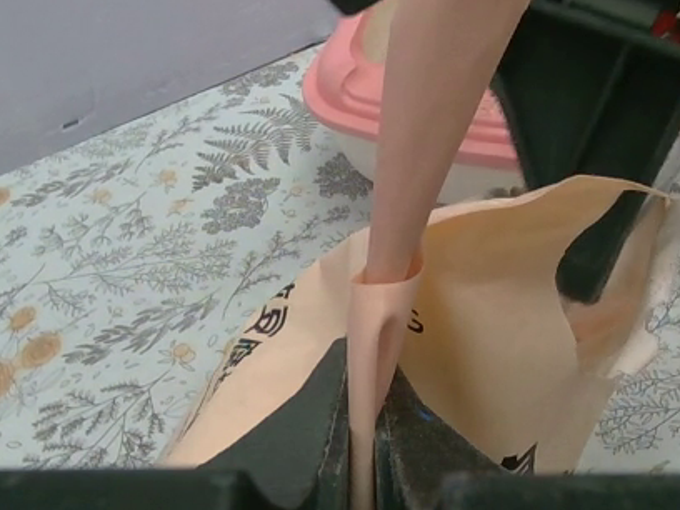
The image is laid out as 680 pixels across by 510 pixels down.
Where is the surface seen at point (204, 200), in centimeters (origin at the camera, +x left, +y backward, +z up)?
(11.0, -54.0, 4.4)

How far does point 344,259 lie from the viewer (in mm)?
144

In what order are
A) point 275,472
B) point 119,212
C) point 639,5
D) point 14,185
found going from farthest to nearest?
point 14,185 > point 119,212 > point 639,5 > point 275,472

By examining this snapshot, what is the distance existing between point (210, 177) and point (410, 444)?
1.625ft

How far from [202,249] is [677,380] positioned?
0.34 meters

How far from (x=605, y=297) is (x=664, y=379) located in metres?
0.20

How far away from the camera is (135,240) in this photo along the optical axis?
1.707ft

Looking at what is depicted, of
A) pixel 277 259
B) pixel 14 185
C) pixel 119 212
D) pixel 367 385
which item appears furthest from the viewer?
pixel 14 185

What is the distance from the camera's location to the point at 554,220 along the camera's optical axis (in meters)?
0.13

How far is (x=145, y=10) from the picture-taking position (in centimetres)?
62.8

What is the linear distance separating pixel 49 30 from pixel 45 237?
0.20 metres

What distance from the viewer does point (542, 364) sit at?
0.14 m

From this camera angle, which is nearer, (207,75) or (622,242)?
(622,242)

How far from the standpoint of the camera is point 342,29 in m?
0.48

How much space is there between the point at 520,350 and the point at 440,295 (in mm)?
25

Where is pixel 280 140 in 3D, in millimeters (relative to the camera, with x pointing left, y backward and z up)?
(51, -579, 99)

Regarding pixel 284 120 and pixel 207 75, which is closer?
pixel 284 120

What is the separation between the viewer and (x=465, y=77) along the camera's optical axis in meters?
0.09

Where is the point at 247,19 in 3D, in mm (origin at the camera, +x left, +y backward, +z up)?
(93, -678, 239)

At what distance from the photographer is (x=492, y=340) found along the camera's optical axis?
0.14 metres

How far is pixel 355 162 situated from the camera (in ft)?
1.62

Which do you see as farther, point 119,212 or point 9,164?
point 9,164
